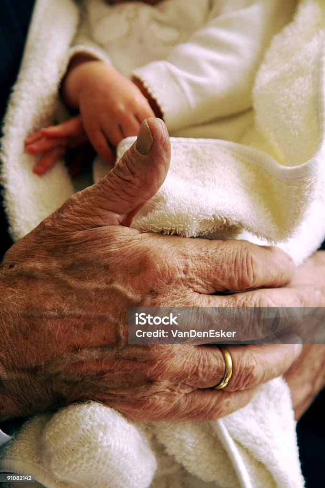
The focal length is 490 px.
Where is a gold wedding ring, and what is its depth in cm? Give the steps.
Pixel: (226, 369)
Edge pixels: (221, 389), (227, 349)
Size in pixels = √((227 − 221)² + (389 − 349)²) = 40 px
Physical size ≈ 2.0 cm
Distance = focal length × physical size / size in pixels = 490 × 2.0 / 40 = 24.5 cm
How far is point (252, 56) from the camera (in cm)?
29.9
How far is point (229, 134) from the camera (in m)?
0.303
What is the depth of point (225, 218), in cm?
24.7
